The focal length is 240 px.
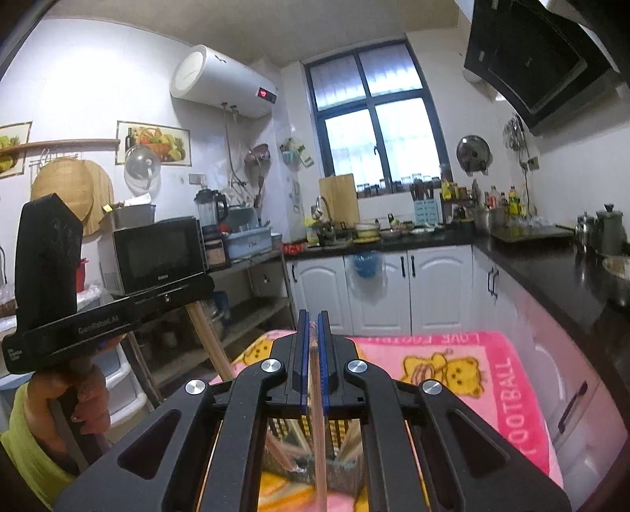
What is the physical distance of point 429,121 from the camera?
163.9 centimetres

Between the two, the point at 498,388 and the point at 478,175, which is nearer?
the point at 498,388

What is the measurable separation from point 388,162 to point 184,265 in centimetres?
175.5

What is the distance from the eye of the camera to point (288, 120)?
2.04m

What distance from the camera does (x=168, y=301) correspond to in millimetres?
136

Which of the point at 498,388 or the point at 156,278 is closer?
the point at 498,388

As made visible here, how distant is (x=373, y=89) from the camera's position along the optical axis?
1815mm

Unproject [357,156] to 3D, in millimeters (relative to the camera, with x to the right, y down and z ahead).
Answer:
(404, -918, 2029)

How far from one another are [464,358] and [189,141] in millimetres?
1874

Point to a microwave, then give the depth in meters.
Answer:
(157, 256), 0.834 meters

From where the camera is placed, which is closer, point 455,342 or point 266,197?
point 455,342

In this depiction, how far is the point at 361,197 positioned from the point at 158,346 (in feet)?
6.06

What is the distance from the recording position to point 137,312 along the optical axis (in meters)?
0.10

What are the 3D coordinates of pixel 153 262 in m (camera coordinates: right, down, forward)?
(-0.642, 0.018, 0.821)

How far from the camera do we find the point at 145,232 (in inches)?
31.10

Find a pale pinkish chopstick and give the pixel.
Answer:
(318, 425)

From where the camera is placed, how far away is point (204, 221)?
1.21m

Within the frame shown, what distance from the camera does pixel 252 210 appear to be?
169.6cm

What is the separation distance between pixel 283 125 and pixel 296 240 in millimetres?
1072
